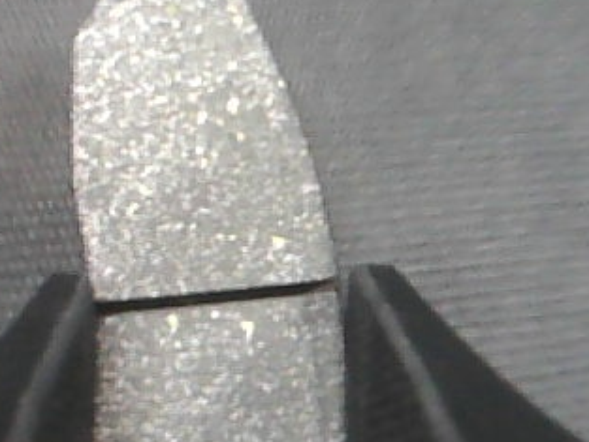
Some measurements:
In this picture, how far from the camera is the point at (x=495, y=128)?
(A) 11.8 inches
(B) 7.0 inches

(B)

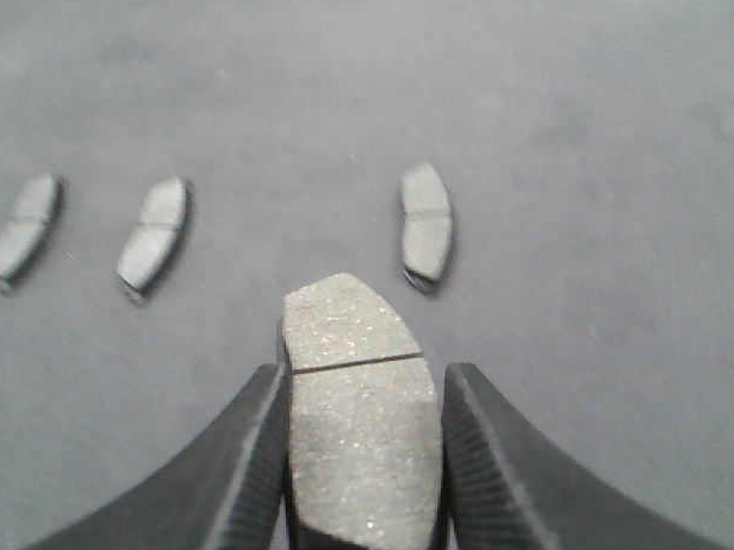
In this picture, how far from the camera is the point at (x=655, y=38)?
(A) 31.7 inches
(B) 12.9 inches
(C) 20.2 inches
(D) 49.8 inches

(C)

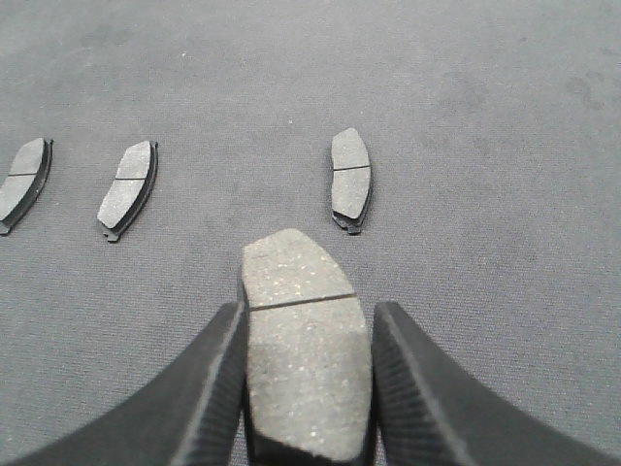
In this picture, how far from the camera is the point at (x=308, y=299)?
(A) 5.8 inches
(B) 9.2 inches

(A)

